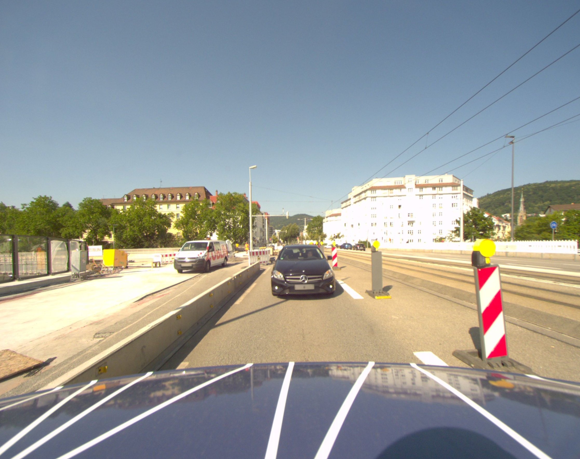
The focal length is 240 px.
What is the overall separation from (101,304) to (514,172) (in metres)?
35.0

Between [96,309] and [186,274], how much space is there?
7849 millimetres

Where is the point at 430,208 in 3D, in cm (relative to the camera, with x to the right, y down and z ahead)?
(4566, -667, 7678)

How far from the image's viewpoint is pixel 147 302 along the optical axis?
24.8 feet

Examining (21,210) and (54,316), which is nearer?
(54,316)

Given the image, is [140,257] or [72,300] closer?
[72,300]

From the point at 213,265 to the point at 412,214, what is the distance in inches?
3073

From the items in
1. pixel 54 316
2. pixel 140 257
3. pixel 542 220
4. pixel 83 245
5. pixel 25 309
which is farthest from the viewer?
pixel 542 220

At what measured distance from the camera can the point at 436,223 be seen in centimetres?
7667

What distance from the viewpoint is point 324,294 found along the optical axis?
19.4 feet

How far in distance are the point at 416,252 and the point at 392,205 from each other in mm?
46175

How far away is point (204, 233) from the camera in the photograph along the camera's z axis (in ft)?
207

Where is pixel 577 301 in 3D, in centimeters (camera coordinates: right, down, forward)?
(653, 162, 520)

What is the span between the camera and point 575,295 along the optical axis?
5702 mm

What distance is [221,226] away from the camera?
61.3m

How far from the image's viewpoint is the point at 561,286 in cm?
677

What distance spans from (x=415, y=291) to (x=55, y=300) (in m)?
11.6

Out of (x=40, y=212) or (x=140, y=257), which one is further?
(x=40, y=212)

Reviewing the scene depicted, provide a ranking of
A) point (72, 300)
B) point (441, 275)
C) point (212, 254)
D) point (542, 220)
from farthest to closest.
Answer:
1. point (542, 220)
2. point (212, 254)
3. point (441, 275)
4. point (72, 300)

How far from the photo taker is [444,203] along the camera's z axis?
7600cm

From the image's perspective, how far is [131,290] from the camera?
30.7ft

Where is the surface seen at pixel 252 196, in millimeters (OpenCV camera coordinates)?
(-5101, -4340, 32637)

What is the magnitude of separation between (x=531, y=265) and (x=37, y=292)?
80.9ft
